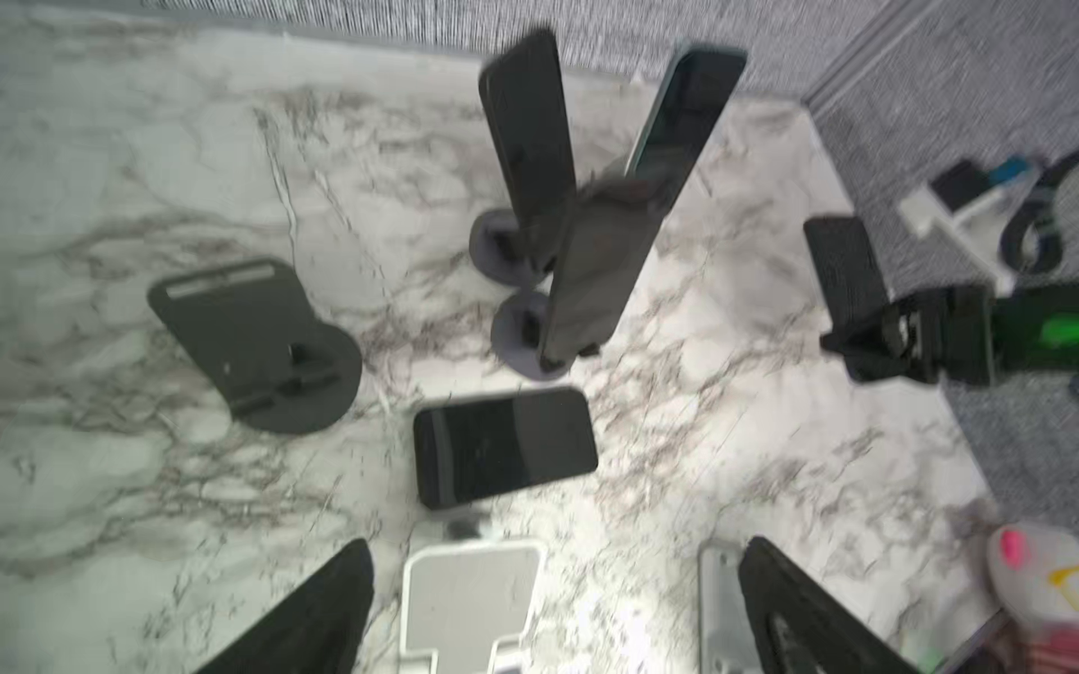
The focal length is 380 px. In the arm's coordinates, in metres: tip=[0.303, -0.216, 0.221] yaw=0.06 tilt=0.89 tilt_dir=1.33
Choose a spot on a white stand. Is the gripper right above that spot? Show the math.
White stand: at (467, 595)
Spot straight below the gripper: (483, 536)
Gap right in the picture ≈ -0.002 m
Gap up in the picture ≈ -0.025 m
Picture right, in the arm's axes = (cos(yaw), sin(yaw)) = (cos(0.06), sin(0.06)) = (0.998, 0.060)
Picture up, in the arm's axes = (-sin(yaw), cos(yaw)) = (-0.060, 0.998)
Move = gap right × picture right + gap up × picture up = -0.002 × (0.998, 0.060) + (-0.025) × (-0.060, 0.998) = (0.000, -0.025) m
Target = tip + move = (0.303, -0.216) + (0.000, -0.025) = (0.303, -0.241) m
Distance to move = √(0.000² + (-0.025)²) = 0.025 m
Lined up (within 0.02 m)? 0.025 ≥ 0.02, so no
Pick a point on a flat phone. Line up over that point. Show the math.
Flat phone: at (502, 447)
Spot straight below the gripper: (483, 536)
Gap right in the picture ≈ 0.033 m
Gap up in the picture ≈ 0.052 m
Picture right, in the arm's axes = (cos(yaw), sin(yaw)) = (cos(0.06), sin(0.06)) = (0.998, 0.060)
Picture up, in the arm's axes = (-sin(yaw), cos(yaw)) = (-0.060, 0.998)
Move = gap right × picture right + gap up × picture up = 0.033 × (0.998, 0.060) + 0.052 × (-0.060, 0.998) = (0.030, 0.054) m
Target = tip + move = (0.303, -0.216) + (0.030, 0.054) = (0.333, -0.162) m
Distance to move = √(0.030² + 0.054²) = 0.062 m
Lined up already (within 0.02 m)? 0.062 ≥ 0.02, so no
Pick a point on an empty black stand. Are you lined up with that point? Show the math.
Empty black stand: at (250, 345)
Spot straight below the gripper: (483, 536)
Gap right in the picture ≈ -0.124 m
Gap up in the picture ≈ 0.091 m
Picture right, in the arm's axes = (cos(yaw), sin(yaw)) = (cos(0.06), sin(0.06)) = (0.998, 0.060)
Picture up, in the arm's axes = (-sin(yaw), cos(yaw)) = (-0.060, 0.998)
Move = gap right × picture right + gap up × picture up = -0.124 × (0.998, 0.060) + 0.091 × (-0.060, 0.998) = (-0.129, 0.083) m
Target = tip + move = (0.303, -0.216) + (-0.129, 0.083) = (0.174, -0.133) m
Distance to move = √((-0.129)² + 0.083²) = 0.153 m
Lined up (within 0.02 m)? 0.153 ≥ 0.02, so no
